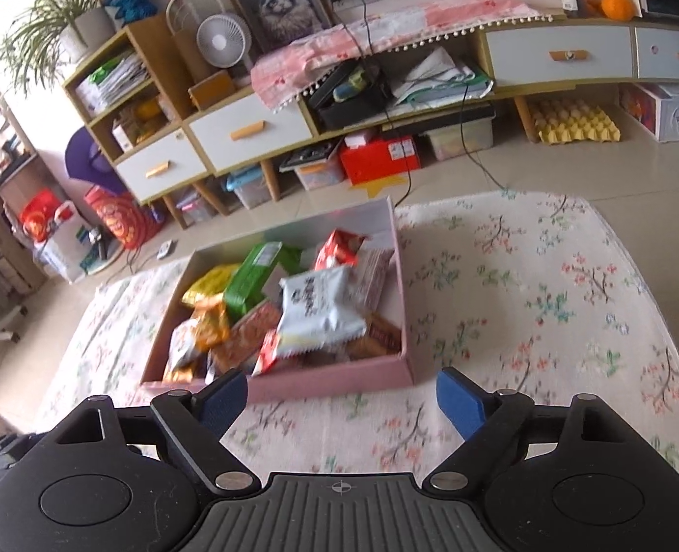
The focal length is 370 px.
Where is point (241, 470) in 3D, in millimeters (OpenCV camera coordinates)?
(-18, 36, 60)

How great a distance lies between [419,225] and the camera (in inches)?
15.59

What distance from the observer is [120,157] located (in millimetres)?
1141

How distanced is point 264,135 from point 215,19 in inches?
16.79

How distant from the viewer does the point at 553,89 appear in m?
0.81

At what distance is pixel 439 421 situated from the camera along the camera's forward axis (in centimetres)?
24.1

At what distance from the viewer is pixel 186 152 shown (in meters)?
1.12

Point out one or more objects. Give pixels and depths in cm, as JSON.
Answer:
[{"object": "pink box", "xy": [333, 381], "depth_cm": 26.6}]

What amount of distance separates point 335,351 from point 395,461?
0.09 metres

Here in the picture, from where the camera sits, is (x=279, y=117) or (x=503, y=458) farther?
(x=279, y=117)

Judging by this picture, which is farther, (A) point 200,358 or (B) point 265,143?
(B) point 265,143

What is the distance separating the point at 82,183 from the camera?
151.4cm

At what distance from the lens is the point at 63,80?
999 millimetres

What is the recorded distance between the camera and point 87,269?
5.220ft

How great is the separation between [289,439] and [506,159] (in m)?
0.99

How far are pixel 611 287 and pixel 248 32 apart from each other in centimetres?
112.6

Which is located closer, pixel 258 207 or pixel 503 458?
pixel 503 458

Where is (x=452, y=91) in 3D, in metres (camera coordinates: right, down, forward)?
(0.302, -0.498, 0.866)
